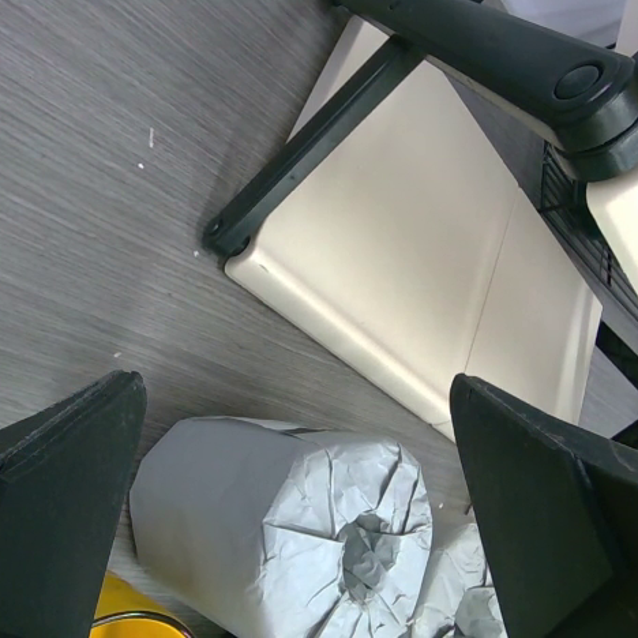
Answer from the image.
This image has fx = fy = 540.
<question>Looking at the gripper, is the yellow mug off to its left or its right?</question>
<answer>left</answer>
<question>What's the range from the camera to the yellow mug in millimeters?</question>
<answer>186</answer>
